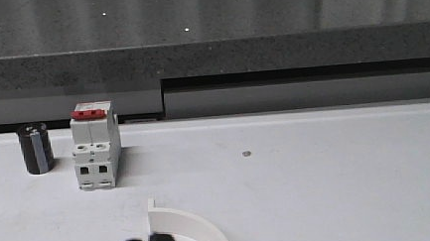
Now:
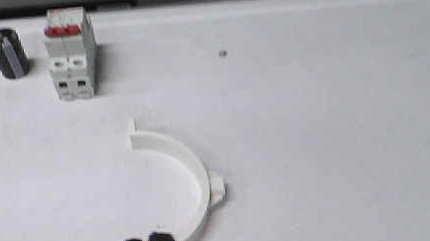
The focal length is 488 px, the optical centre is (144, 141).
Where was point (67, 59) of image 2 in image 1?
[90, 144]
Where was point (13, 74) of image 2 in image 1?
[37, 169]
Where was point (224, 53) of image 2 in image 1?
[248, 153]
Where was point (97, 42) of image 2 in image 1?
[122, 144]
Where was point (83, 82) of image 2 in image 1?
[105, 168]
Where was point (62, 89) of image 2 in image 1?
[83, 176]
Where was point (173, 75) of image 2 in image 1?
[196, 169]
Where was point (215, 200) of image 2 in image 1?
out of view
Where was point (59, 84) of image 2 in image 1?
[80, 170]
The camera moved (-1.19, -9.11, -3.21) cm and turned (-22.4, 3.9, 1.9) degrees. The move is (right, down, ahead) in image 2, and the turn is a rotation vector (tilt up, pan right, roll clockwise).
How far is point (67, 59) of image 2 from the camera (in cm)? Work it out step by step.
Match in image 1: (90, 144)
Lens distortion: small
Without the rotation = (90, 144) rotated by (22.4, -3.9, -1.9) degrees = (47, -55)
Disparity in y = -55 - 59 = -114 px
Pixels from centre = -55 - 141 = -196 px
Depth = (focal length * move down - pixels from centre * move ahead) / disparity = (488 * (-9.11) - (-196) * (-3.21)) / (-114) = (-4445.68 - 629.16) / (-114) = -5074.84 / (-114) = 44.5 cm
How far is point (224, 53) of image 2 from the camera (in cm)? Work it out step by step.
Match in image 1: (248, 153)
Lens distortion: small
Without the rotation = (248, 153) rotated by (22.4, -3.9, -1.9) degrees = (216, -48)
Disparity in y = -48 - 53 = -101 px
Pixels from centre = -48 - 141 = -189 px
Depth = (focal length * move down - pixels from centre * move ahead) / disparity = (488 * (-9.11) - (-189) * (-3.21)) / (-101) = (-4445.68 - 606.69) / (-101) = -5052.37 / (-101) = 50.0 cm
